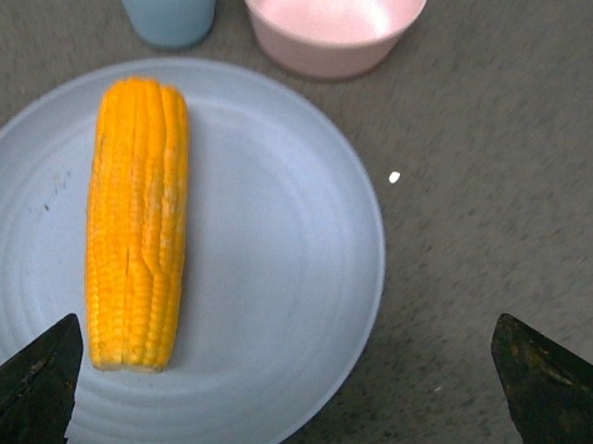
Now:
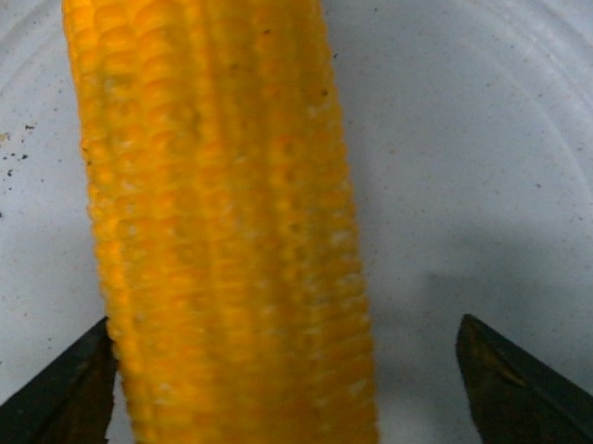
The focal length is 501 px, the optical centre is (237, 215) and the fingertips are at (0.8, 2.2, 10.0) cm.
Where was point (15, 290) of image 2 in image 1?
[47, 239]
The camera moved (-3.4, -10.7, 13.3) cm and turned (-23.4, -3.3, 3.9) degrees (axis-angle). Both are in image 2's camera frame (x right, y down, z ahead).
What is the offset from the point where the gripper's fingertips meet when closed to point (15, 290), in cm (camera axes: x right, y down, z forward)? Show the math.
Match in image 1: (47, 239)
Lens distortion: small
Corrected for the turn = (47, 239) rotated by (23.4, 3.3, -3.9) degrees = (64, 41)
Shift in y = 41 - 290 = -249 px
Pixels from centre = 41 - 215 = -174 px
Depth = (focal length * move down - pixels from centre * move ahead) / shift = (501 * (-10.7) - (-174) * 13.3) / (-249) = (-5360.7 - (-2314.2)) / (-249) = -3046.5 / (-249) = 12.2 cm
Right of the camera = (x - centre x) * depth / focal length = (15 - 237) * 12.2 / 501 = -5.4 cm
Down from the camera = (y - centre y) * depth / focal length = (290 - 215) * 12.2 / 501 = 1.8 cm
Offset = (right, down, depth) - fingertips = (-5.4, 1.8, 12.2) - (0.8, 2.2, 10.0) = (-6.2, -0.4, 2.2) cm
Would the fingertips close on that exact spot? no
